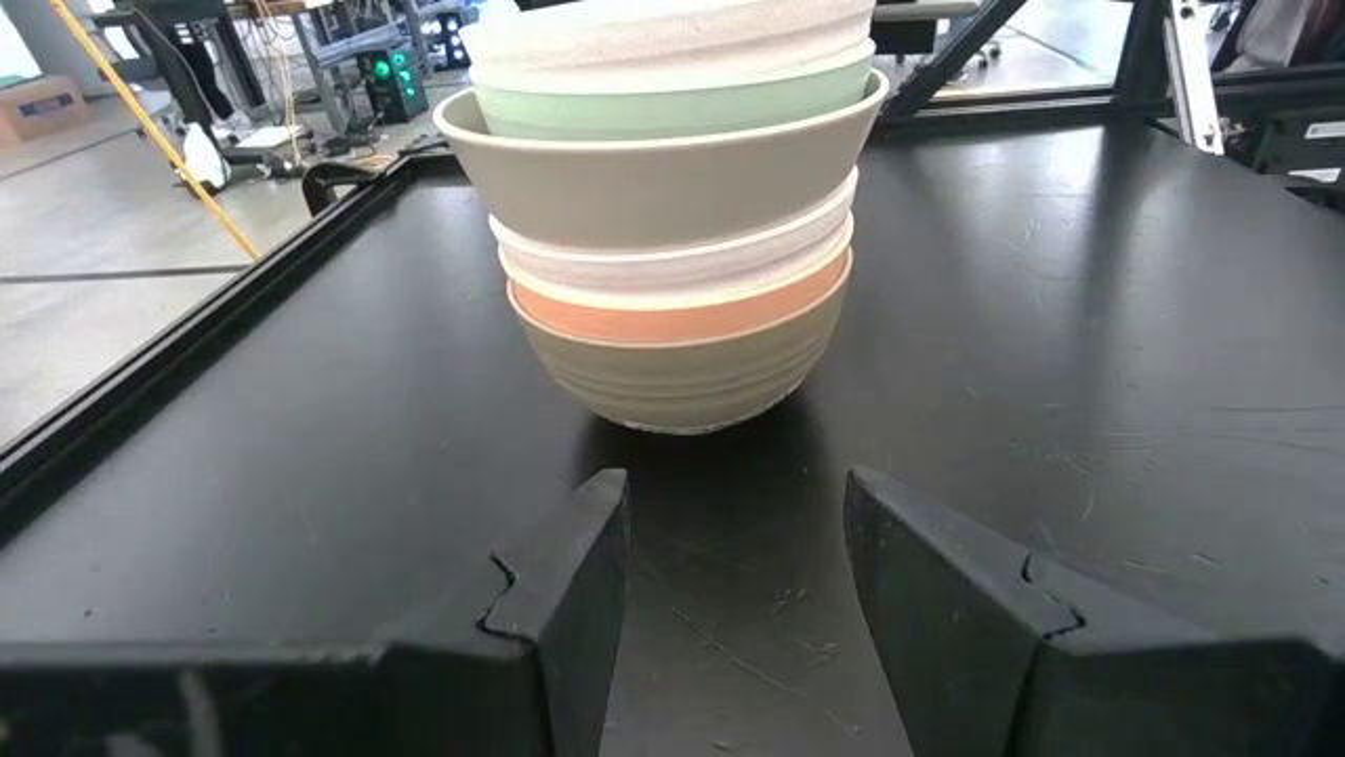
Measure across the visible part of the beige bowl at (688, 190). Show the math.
True span ~ 13.3 cm
Opposite edges: (467, 173), (856, 155)
Span in pixels = sqrt((856 - 467)**2 + (173 - 155)**2) = 389 px
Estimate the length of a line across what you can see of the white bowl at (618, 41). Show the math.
True span ~ 13.1 cm
Opposite edges: (463, 41), (860, 41)
Span in pixels = 860 - 463 = 397 px
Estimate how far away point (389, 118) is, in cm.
542.3
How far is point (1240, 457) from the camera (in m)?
0.274
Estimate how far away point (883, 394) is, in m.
0.333
